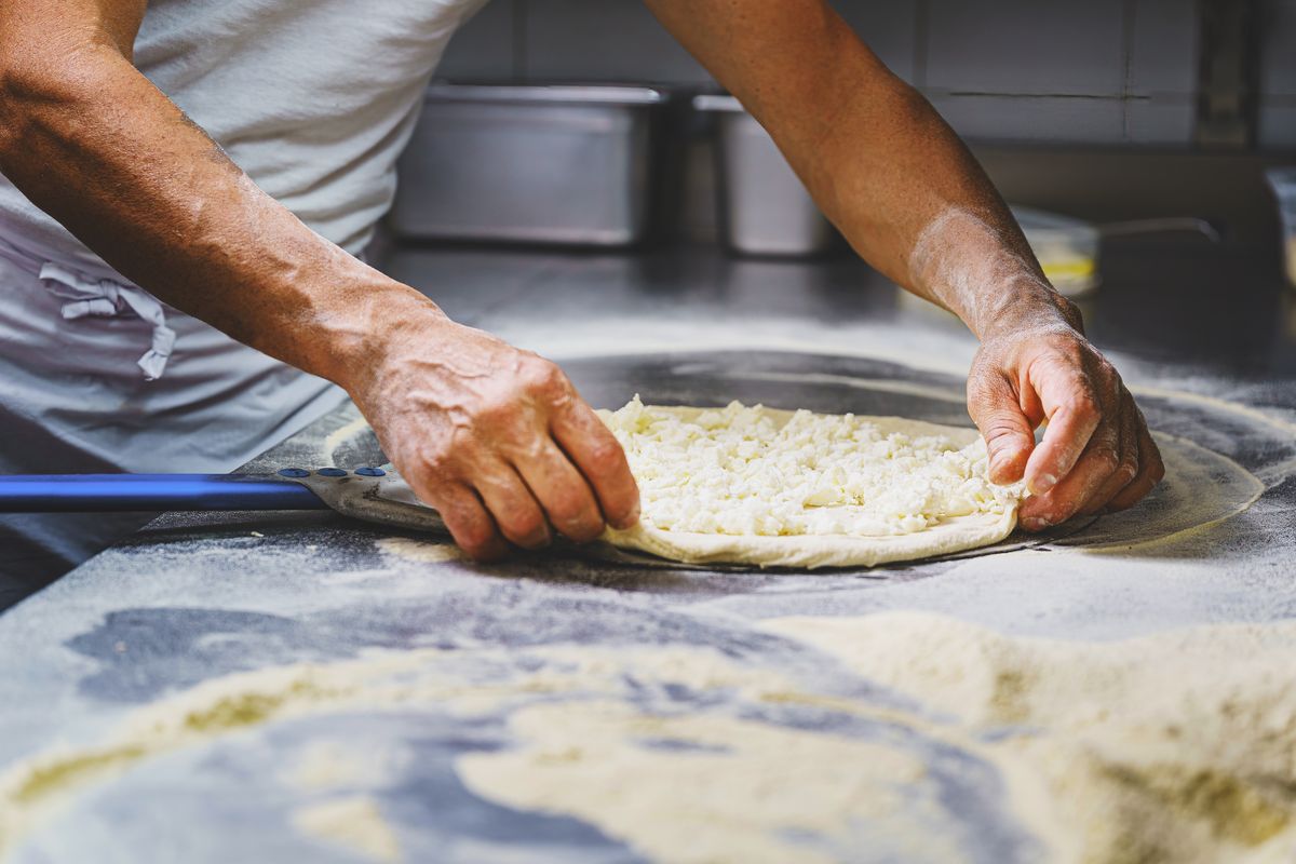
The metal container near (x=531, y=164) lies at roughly seven feet from the camera.
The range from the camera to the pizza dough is four feet.
